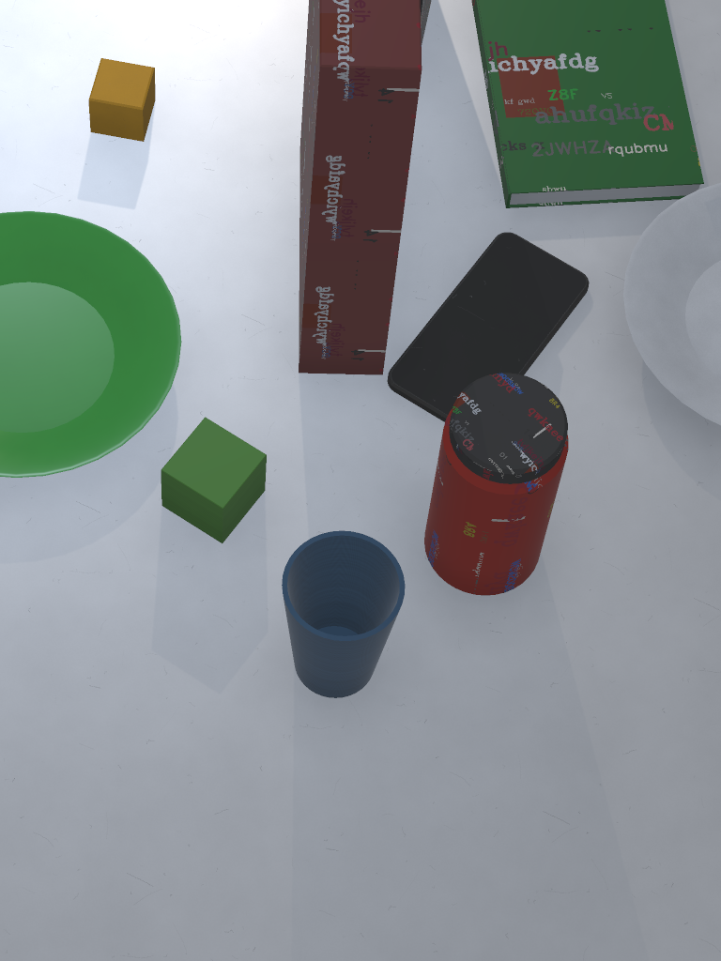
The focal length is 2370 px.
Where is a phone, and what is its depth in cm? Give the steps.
Location: (489, 323)
Edge pixels: (447, 299), (530, 365)
Size in the image = sqrt((530 - 447)**2 + (365 - 299)**2) = 106 px
Physical size ~ 7.0 cm
Distance from the camera = focal length * physical size / size in the image = 2370 * 7.0 / 106 = 156.5 cm
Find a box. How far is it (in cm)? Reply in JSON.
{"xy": [354, 176], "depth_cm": 131.1}
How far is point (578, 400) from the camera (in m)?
1.494
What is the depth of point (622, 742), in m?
1.382
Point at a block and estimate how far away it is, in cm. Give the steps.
Location: (122, 99)
Edge pixels: (115, 136), (128, 63)
Size in the image = sqrt((128 - 115)**2 + (136 - 63)**2) = 74 px
Physical size ~ 4.9 cm
Distance from the camera = focal length * physical size / size in the image = 2370 * 4.9 / 74 = 156.9 cm
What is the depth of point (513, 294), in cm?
152.1
